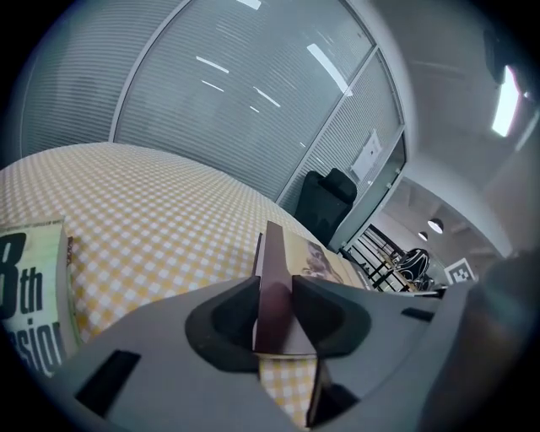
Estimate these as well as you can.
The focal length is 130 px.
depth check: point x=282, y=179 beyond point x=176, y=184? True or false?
True.

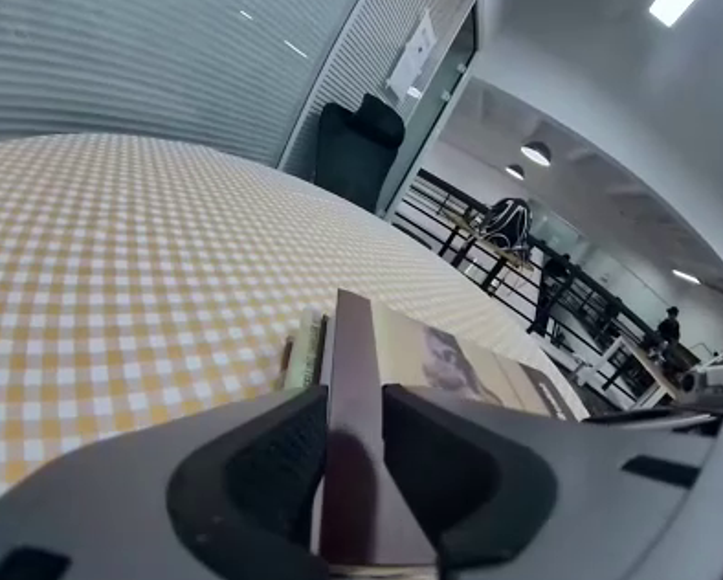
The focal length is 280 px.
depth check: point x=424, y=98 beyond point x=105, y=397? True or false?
True.

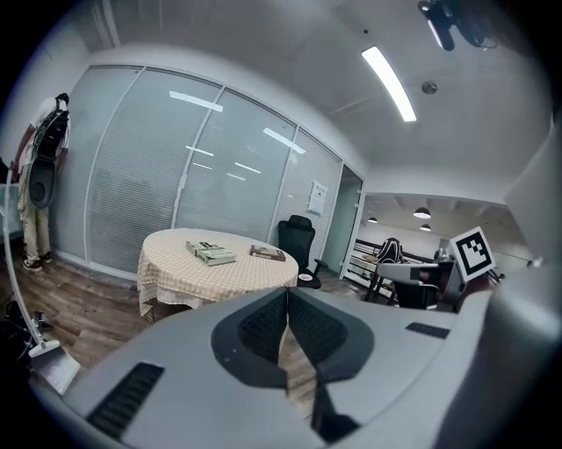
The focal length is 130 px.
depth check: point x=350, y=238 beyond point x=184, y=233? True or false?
True.

